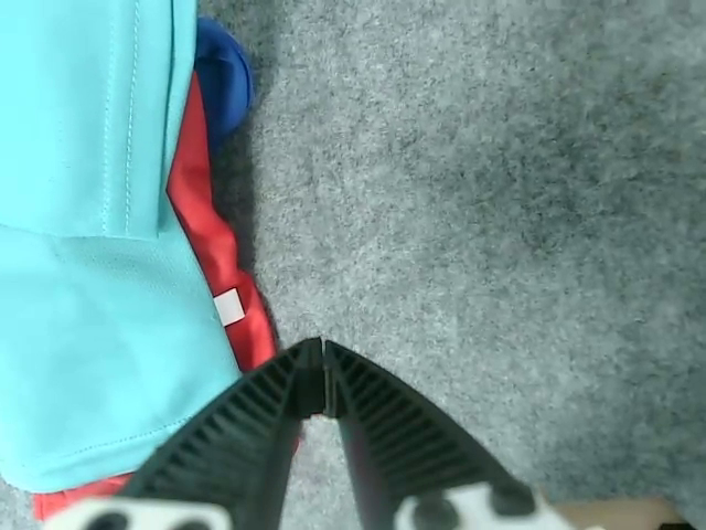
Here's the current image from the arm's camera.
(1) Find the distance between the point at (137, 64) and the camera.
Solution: It's about 15.7 cm away.
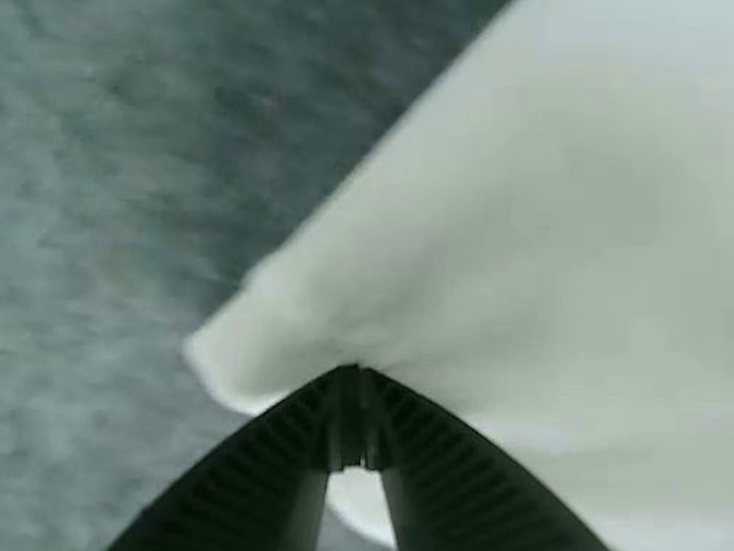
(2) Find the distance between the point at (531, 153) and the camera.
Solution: It's about 10.7 cm away.
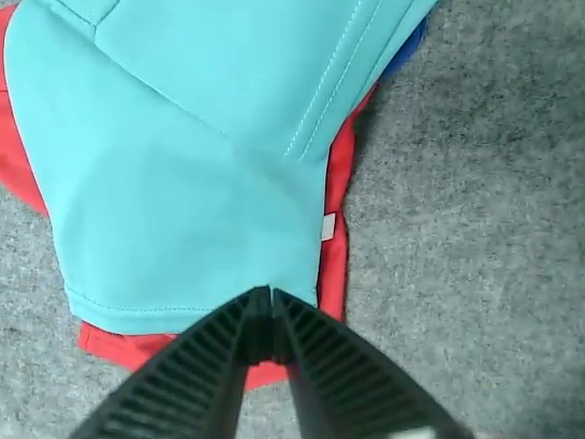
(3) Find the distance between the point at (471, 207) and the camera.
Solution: It's about 24.0 cm away.
